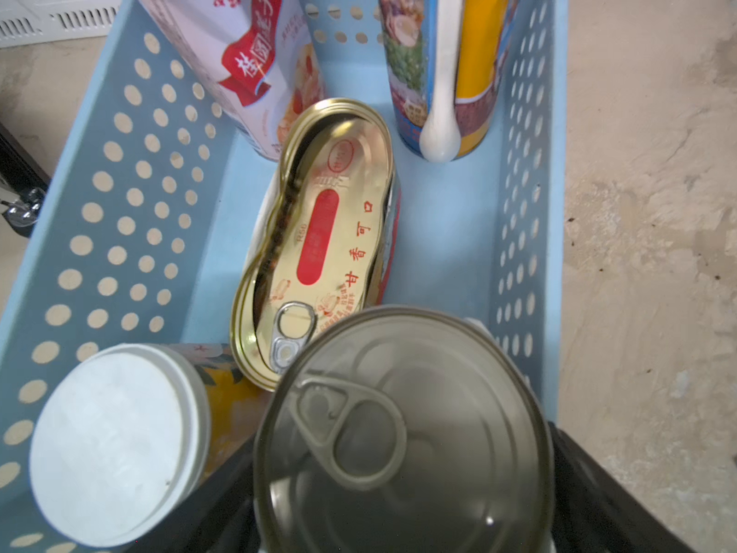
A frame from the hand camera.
TCP to the gold oval tin at pixel (x=336, y=156) along tool axis ... 0.123 m.
jaw tips to the light blue basket at pixel (x=109, y=277) forward along the approach axis ... 0.074 m.
the gold oval tin at pixel (x=336, y=156) left or right of hand ... Left.
